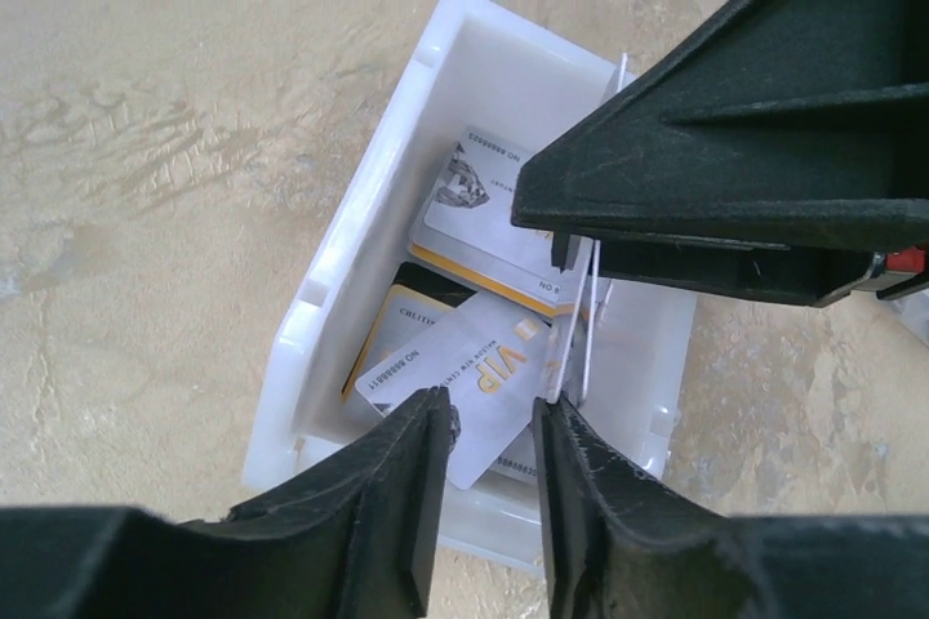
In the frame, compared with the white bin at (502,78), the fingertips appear lower.
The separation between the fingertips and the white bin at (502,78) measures 13 cm.
